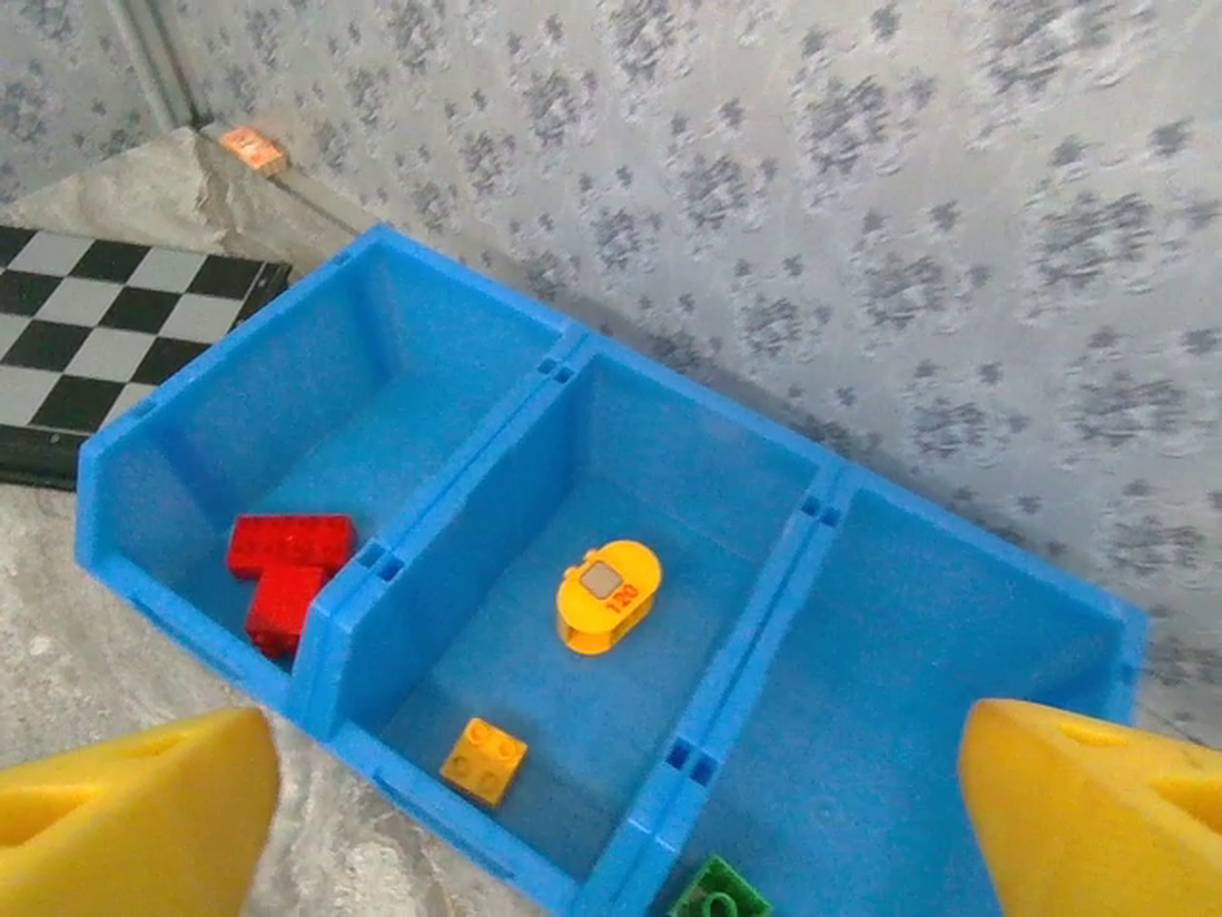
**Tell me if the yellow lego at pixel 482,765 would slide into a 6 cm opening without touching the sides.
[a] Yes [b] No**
a

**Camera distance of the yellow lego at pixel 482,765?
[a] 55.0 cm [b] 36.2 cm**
b

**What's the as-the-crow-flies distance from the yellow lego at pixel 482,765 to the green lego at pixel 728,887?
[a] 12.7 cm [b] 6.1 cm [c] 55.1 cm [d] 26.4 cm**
a

